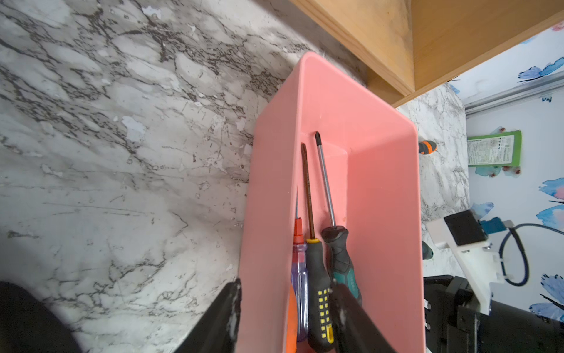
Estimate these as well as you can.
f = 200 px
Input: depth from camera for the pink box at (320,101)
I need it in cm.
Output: roughly 16.9 centimeters
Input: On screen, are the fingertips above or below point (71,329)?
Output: above
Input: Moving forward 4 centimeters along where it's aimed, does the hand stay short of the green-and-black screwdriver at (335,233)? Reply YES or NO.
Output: YES
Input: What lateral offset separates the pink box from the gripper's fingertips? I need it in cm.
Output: right: 3.1 centimeters
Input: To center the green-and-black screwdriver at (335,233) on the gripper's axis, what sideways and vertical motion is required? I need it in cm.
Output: right: 5.1 centimeters and down: 4.5 centimeters
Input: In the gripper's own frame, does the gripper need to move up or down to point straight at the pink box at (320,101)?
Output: up
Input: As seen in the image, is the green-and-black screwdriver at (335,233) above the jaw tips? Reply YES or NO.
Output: YES
